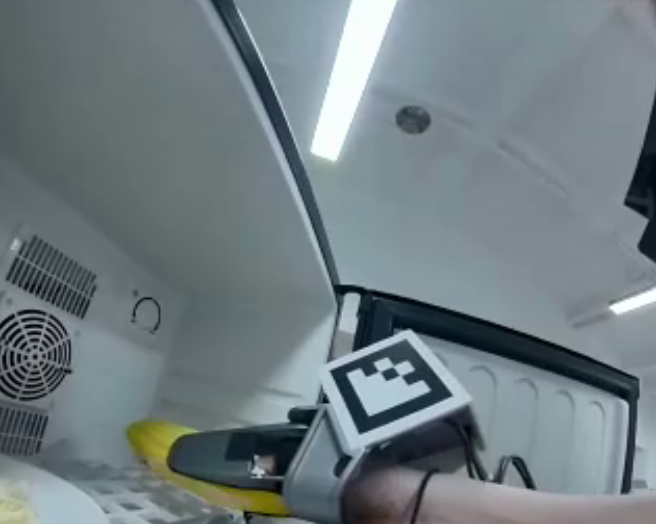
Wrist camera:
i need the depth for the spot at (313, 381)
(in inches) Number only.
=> 12.1
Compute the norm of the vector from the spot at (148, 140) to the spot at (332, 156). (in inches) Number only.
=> 87.4
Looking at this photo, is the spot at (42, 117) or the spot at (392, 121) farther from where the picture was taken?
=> spot at (392, 121)
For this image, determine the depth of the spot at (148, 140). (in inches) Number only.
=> 7.0
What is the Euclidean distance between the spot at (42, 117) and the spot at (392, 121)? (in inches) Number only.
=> 92.6
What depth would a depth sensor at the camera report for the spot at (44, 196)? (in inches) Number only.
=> 8.2
